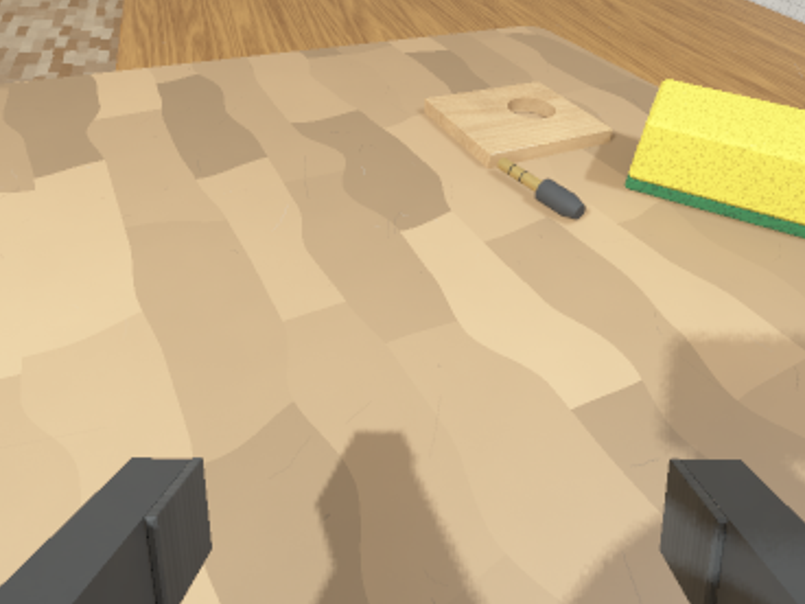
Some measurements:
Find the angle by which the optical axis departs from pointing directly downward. 47°
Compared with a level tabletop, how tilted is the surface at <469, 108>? 0°
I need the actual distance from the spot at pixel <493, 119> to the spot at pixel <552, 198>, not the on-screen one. 8.1 cm
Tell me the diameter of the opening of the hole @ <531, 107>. 2.9 cm
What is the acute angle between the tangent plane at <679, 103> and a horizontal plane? 0°
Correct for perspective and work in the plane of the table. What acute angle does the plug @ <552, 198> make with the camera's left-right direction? 54°
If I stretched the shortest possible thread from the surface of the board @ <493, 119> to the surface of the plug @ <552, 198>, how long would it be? 0.5 cm
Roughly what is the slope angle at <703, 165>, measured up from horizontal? 90°
